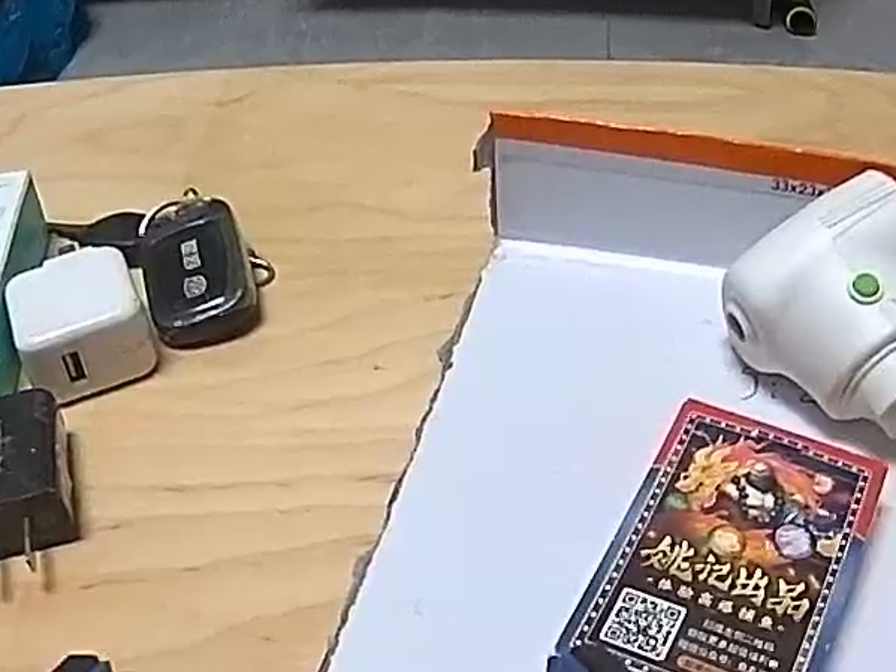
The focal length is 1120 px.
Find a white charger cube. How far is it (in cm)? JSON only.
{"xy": [83, 324], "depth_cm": 33.0}
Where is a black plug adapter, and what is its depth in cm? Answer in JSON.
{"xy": [12, 481], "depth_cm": 29.5}
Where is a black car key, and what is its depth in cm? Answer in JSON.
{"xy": [195, 271], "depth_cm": 36.0}
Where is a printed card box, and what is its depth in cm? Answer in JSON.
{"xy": [730, 556], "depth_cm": 24.8}
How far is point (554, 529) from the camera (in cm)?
28.4
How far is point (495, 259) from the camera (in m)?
0.366
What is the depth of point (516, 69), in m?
0.461
